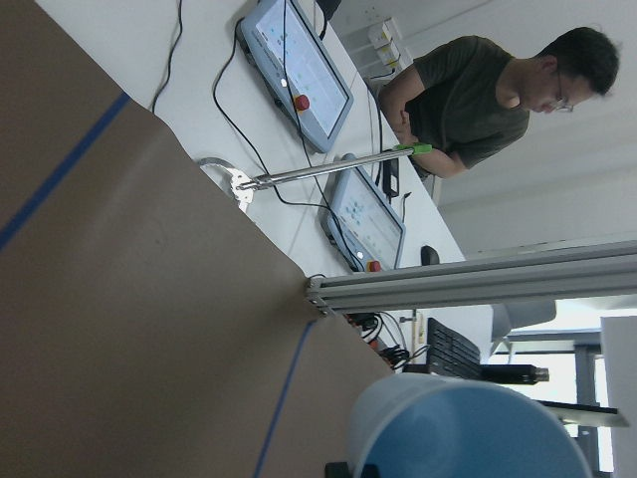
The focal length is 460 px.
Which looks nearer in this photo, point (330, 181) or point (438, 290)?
point (438, 290)

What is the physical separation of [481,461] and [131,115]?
45.9 cm

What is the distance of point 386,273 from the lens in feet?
2.075

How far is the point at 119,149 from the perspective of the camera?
47.6cm

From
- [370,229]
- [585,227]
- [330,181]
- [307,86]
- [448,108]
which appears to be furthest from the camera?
[585,227]

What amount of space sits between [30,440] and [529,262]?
0.517m

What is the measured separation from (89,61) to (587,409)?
1.137m

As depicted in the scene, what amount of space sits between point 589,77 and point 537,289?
3.439 ft

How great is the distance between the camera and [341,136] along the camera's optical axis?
1.070 metres

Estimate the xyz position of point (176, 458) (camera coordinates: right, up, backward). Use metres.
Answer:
(-0.149, -0.226, -0.482)

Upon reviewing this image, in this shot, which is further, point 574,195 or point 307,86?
point 574,195

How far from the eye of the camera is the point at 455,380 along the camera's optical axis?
192 millimetres

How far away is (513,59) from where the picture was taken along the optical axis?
58.84 inches

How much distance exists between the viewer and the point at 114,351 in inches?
17.47

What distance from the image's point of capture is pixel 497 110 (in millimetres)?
1529

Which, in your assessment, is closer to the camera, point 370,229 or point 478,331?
point 370,229

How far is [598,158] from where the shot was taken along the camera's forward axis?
7.535ft

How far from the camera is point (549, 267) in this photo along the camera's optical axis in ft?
1.668

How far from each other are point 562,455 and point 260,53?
0.787 meters

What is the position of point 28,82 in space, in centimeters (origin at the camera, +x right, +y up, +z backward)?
(-26.1, 14.3, -41.3)

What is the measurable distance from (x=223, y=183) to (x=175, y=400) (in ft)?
1.166

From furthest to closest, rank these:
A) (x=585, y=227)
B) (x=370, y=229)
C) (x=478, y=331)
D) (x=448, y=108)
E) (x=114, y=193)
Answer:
1. (x=585, y=227)
2. (x=478, y=331)
3. (x=448, y=108)
4. (x=370, y=229)
5. (x=114, y=193)

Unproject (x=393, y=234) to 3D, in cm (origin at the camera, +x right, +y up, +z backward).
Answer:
(18.6, 1.8, -115.3)
